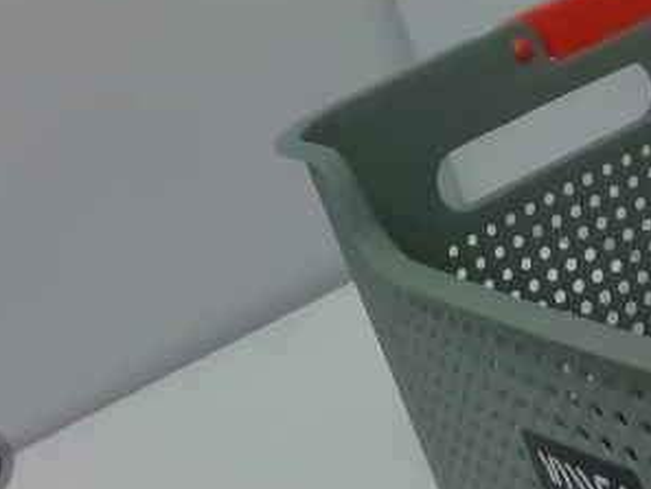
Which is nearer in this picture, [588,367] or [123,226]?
[588,367]

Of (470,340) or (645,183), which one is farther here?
(645,183)

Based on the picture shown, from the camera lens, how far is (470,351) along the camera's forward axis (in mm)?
405

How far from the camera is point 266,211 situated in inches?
35.90

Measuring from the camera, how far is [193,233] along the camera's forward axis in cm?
89.5

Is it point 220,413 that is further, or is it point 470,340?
point 220,413

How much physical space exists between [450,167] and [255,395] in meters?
0.25

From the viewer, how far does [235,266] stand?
911 millimetres

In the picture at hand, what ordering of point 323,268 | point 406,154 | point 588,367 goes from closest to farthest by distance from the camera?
point 588,367, point 406,154, point 323,268

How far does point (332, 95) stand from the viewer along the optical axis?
91.3 centimetres

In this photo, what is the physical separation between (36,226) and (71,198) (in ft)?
0.09

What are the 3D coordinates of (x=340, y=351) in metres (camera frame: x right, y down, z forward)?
(0.009, 0.066, 0.812)

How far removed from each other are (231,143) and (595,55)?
1.253 ft

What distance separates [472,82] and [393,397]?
0.24 metres

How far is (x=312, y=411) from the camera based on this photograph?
2.447 feet

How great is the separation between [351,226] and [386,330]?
55mm

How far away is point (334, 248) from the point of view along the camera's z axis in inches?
36.75

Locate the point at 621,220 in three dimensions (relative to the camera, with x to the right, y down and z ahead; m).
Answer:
(0.127, -0.010, 0.568)

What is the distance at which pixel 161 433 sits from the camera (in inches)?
31.37

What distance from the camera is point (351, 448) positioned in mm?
687

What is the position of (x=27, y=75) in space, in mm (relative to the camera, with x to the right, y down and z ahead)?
(-187, -106, 836)

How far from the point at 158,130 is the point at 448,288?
20.24 inches

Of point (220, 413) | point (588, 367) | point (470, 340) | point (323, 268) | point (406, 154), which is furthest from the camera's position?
point (323, 268)
